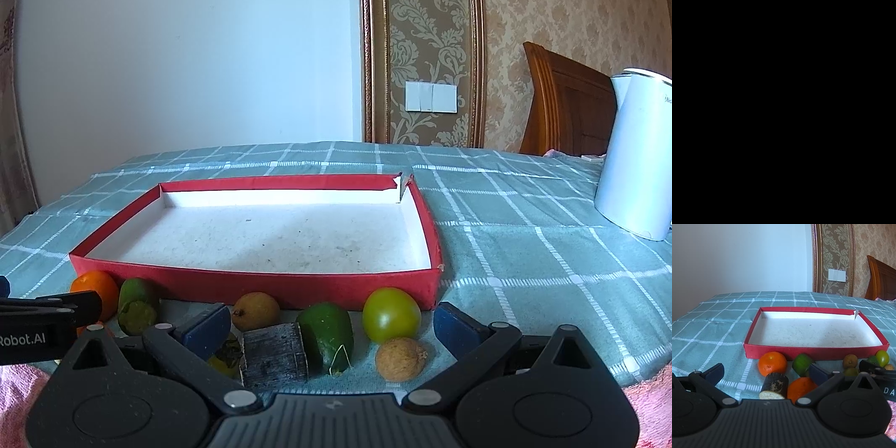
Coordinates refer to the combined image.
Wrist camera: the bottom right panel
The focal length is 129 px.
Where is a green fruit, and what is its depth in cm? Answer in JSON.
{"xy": [802, 364], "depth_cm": 17.9}
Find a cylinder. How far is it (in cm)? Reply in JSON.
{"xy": [776, 385], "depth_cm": 14.5}
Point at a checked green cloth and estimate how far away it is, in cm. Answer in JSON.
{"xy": [689, 338], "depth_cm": 30.8}
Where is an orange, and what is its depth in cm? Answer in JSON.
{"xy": [772, 364], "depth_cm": 18.0}
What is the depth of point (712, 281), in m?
0.808
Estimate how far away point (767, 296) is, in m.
0.603
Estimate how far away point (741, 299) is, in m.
0.566
